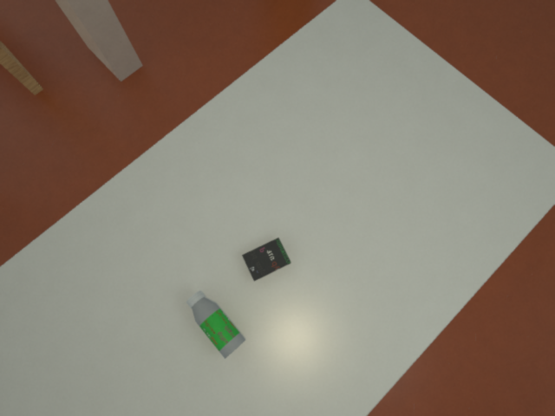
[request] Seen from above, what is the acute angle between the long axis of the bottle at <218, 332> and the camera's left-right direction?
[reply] 48°
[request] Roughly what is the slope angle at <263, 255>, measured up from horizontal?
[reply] 0°
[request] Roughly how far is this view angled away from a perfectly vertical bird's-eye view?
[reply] 16°
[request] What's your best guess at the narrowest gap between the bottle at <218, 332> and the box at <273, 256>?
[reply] 7.3 centimetres
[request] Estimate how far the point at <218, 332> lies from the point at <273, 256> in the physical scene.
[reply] 15.6 centimetres
